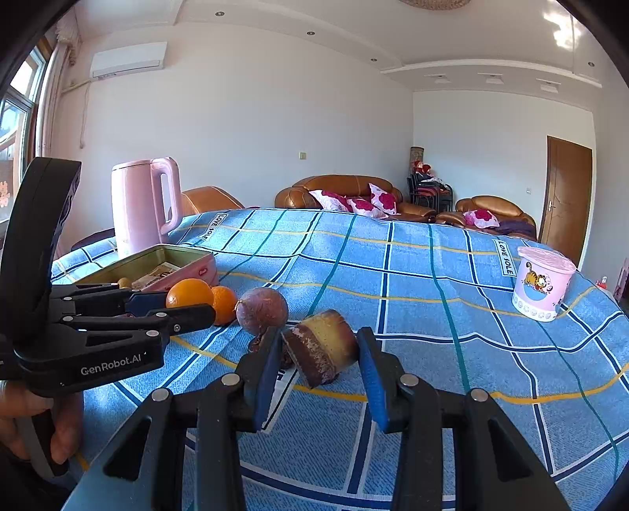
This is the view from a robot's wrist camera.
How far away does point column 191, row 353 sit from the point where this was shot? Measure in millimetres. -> Estimated at 194 millimetres.
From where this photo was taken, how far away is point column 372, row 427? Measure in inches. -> The camera is 5.3 inches from point column 372, row 427.
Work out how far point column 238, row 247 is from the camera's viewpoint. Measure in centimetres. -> 45.7 centimetres or so.
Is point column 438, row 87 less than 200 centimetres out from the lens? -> No
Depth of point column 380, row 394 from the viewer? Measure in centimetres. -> The camera is 7.2 centimetres from point column 380, row 394.
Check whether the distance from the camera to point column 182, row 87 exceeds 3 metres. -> No
